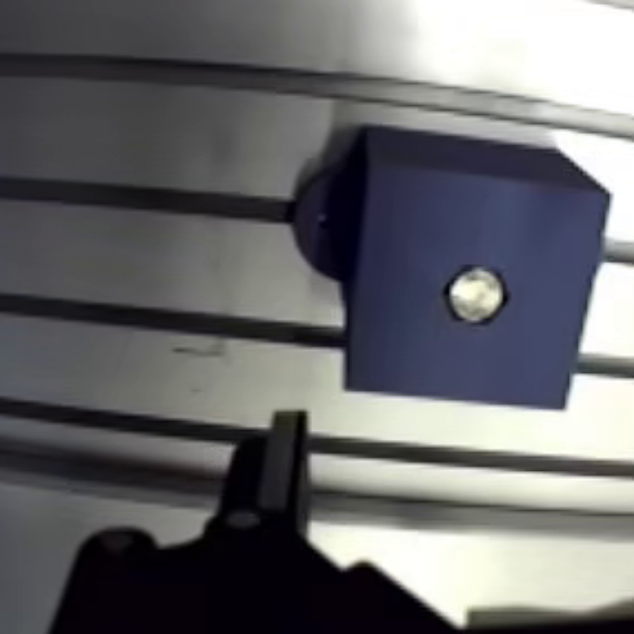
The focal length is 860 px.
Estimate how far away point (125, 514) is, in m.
0.36
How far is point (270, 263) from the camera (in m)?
0.33
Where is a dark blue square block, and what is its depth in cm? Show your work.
Position in the image: (472, 203)
Opposite edges: (353, 257), (590, 280)
Size in the image = sqrt((590 - 353)**2 + (280 - 257)**2) = 238 px
Real size ~ 7.4 cm
Distance from the camera = focal length * real size / size in the image = 860 * 7.4 / 238 = 26.7 cm
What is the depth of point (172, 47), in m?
0.29
